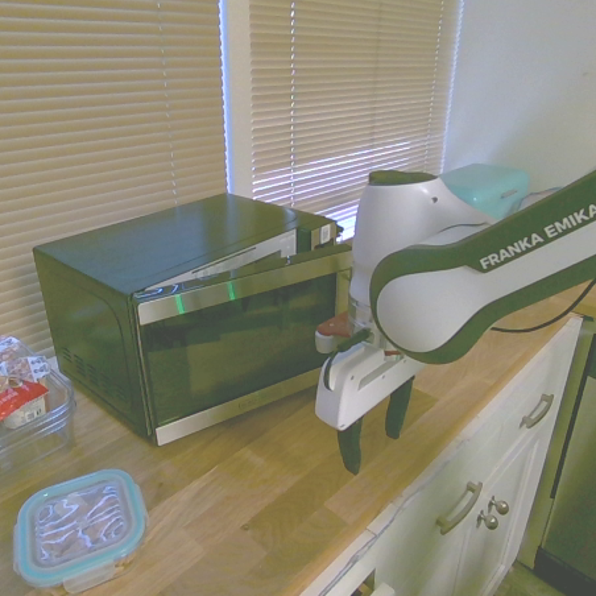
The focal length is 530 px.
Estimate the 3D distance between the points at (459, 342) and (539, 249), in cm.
9.1
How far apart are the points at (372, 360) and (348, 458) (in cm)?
14.2
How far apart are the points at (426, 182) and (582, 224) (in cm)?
17.6
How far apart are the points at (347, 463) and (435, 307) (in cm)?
30.3
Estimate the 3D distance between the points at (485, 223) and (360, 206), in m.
0.120
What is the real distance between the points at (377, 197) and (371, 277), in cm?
8.2
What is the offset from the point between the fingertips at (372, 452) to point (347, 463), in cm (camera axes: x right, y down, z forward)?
-3.6, 0.1, -3.6
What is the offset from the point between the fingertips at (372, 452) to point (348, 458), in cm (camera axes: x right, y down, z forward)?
-3.5, -0.8, -4.3
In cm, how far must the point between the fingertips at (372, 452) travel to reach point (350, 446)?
7.1
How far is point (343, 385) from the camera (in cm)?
53.1
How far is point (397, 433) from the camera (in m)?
0.679
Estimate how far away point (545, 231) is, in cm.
35.1
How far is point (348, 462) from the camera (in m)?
0.624
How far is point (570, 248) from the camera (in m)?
0.346
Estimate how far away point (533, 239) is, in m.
0.356
